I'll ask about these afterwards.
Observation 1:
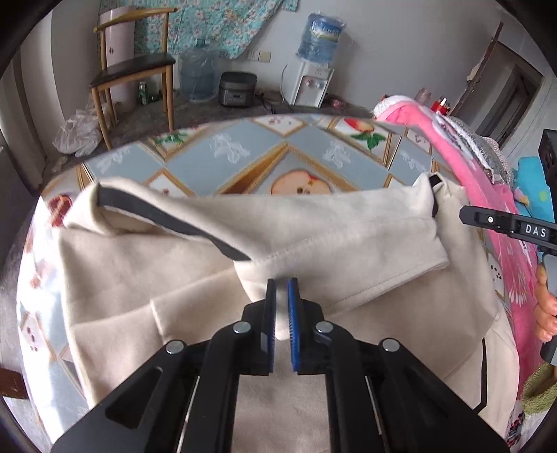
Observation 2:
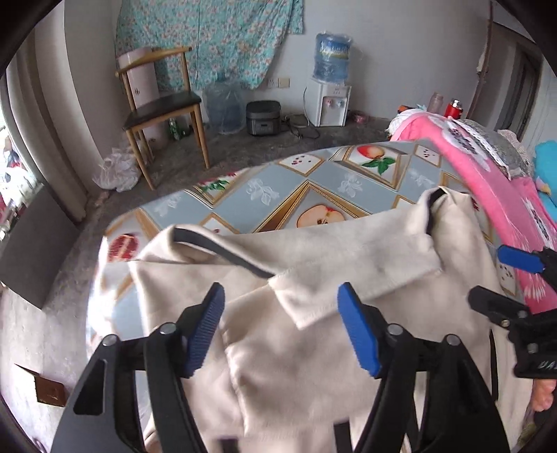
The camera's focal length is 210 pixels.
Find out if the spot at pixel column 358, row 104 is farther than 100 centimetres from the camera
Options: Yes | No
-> Yes
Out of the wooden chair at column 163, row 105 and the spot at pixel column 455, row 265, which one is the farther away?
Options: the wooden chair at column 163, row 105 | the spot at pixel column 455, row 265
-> the wooden chair at column 163, row 105
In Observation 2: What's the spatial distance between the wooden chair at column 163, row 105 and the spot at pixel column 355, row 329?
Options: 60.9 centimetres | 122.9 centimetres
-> 122.9 centimetres
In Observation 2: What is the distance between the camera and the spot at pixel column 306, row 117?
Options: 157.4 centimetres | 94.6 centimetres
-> 157.4 centimetres
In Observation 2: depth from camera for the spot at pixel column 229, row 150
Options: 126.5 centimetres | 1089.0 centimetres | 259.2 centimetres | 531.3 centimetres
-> 126.5 centimetres
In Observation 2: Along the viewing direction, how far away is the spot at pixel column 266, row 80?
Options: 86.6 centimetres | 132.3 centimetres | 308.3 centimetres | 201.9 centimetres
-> 132.3 centimetres
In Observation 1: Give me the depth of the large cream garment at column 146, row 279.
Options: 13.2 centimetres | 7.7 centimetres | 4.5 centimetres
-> 13.2 centimetres
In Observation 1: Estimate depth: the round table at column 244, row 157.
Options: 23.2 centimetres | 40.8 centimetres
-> 23.2 centimetres
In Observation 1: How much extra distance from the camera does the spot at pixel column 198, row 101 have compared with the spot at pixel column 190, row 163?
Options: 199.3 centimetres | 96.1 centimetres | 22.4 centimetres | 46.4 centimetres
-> 96.1 centimetres
